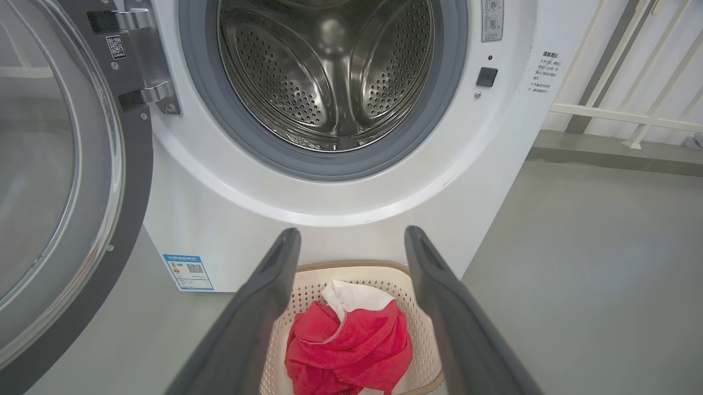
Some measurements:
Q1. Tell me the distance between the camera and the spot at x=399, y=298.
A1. ~20.8 inches

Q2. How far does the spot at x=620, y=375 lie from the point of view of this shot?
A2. ~21.1 inches

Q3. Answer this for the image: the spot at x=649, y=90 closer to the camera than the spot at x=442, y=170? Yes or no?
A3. No

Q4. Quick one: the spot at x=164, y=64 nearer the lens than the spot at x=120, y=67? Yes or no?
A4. No

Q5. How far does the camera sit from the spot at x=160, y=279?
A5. ~24.6 inches

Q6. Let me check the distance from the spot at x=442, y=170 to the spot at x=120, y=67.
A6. ~17.0 inches

